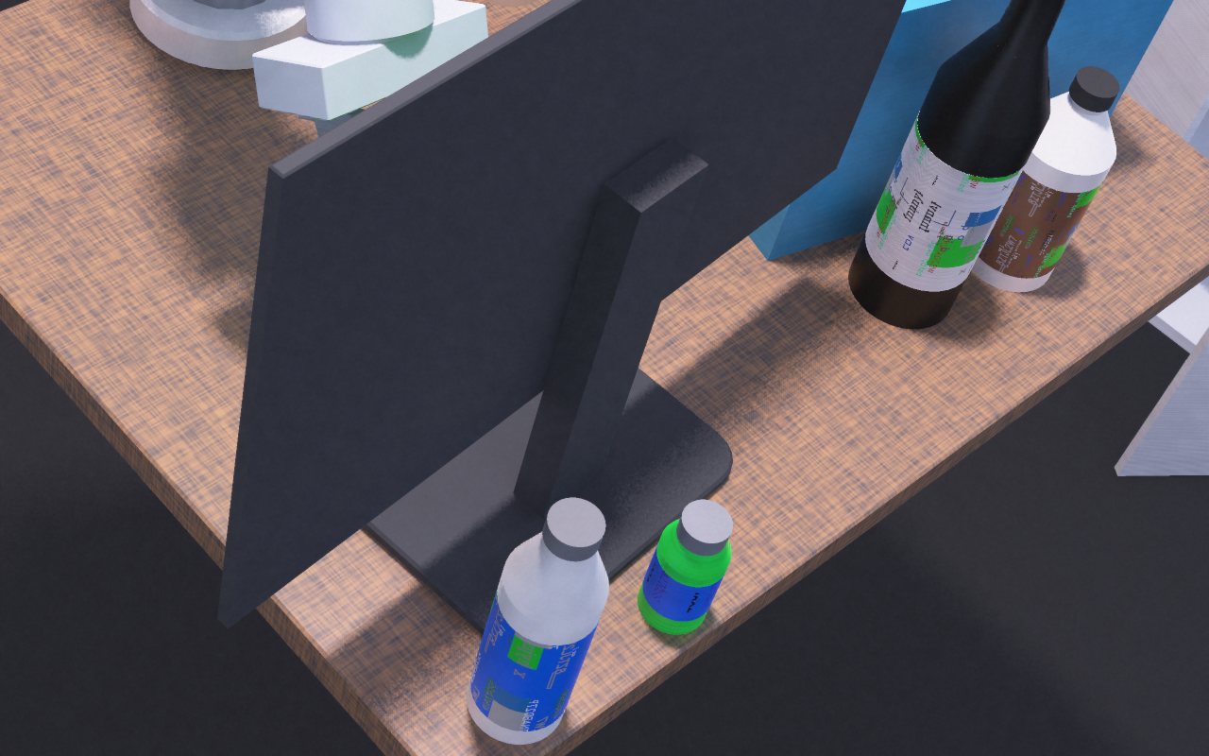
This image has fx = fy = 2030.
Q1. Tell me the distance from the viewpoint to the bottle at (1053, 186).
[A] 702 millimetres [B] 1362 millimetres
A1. B

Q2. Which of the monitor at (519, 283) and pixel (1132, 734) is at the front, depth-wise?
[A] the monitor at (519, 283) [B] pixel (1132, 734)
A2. A

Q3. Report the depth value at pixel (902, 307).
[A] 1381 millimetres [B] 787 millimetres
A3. A

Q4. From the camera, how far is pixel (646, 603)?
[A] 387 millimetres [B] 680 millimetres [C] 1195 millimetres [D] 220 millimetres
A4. C

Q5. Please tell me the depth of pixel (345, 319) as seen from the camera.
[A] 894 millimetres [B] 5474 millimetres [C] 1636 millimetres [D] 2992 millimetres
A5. A

